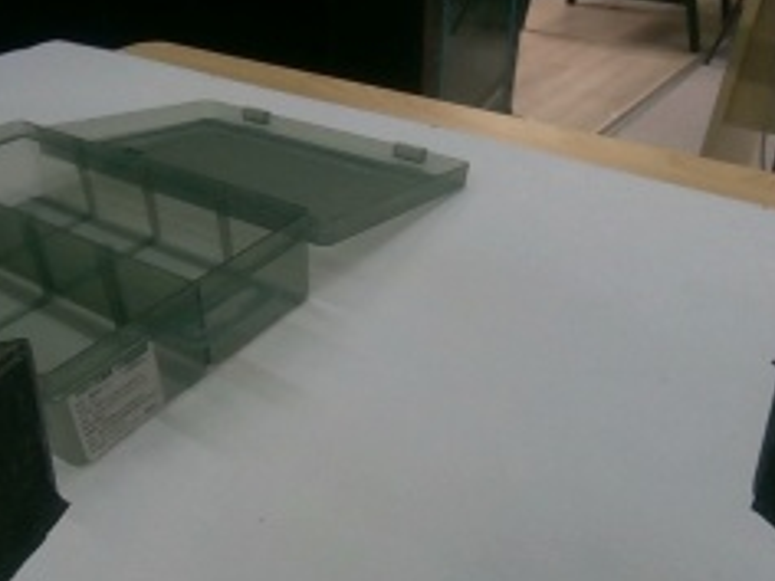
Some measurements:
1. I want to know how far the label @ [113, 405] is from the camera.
About 23.4 cm
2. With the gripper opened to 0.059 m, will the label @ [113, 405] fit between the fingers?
Yes
